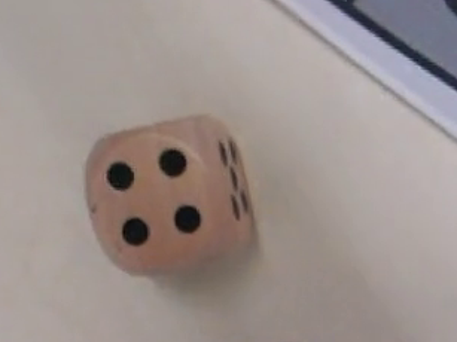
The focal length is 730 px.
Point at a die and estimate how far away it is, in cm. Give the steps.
Position in the image: (170, 195)
Endpoints: (90, 216), (247, 181)
Size in the image = √((247 - 90)² + (216 - 181)²) = 161 px
Physical size ≈ 3.6 cm
Depth = focal length × physical size / size in the image = 730 × 3.6 / 161 = 16.3 cm
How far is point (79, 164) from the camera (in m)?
0.18
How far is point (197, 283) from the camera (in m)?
0.18
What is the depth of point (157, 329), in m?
0.18
